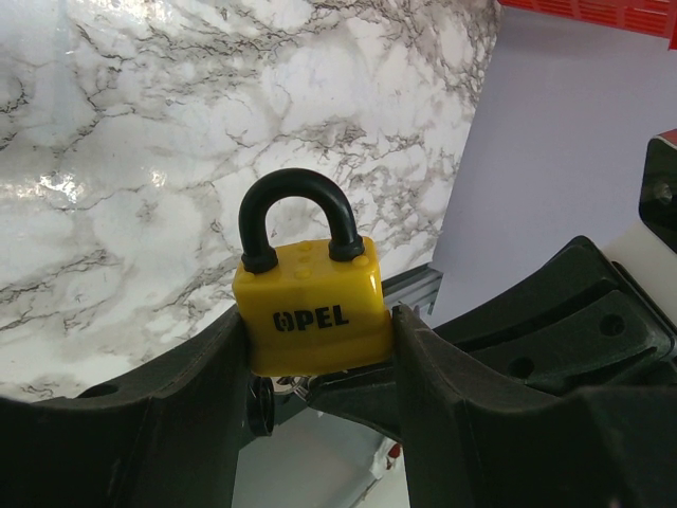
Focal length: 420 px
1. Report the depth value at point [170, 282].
319 mm
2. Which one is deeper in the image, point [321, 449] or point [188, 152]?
point [321, 449]
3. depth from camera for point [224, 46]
280 mm
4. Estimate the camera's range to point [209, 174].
310 mm
